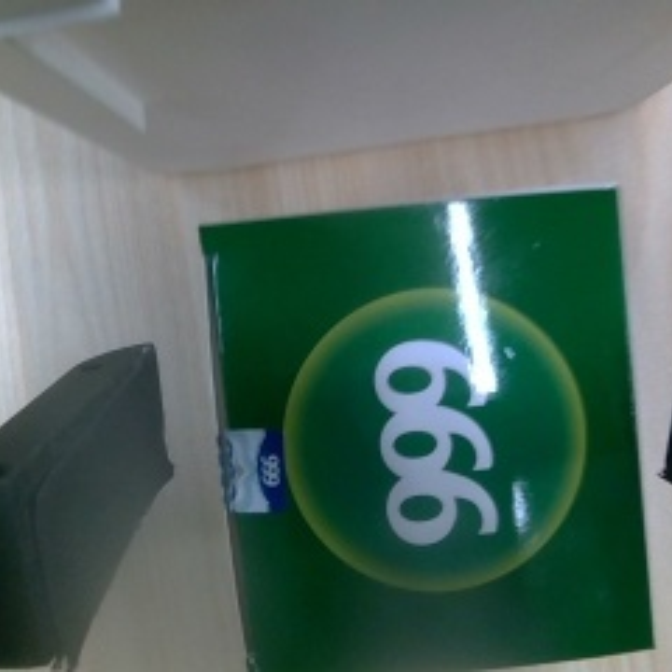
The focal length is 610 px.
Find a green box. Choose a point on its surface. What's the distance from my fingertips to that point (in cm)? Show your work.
Where the fingertips would meet: at (410, 382), depth ≈ 11.2 cm
Green box: at (432, 469), depth ≈ 10.7 cm
Ahead = object depth − fingertip depth = 10.7 − 11.2 = -0.5 cm
Right of the fingertips ≈ 0.4 cm
Down from the fingertips ≈ 1.5 cm
Distance = √(ahead² + right² + down²) = √((-0.5)² + 0.4² + 1.5²) = 1.6 cm
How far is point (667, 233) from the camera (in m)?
0.178
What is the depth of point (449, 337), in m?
0.106
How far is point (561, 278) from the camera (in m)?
0.106
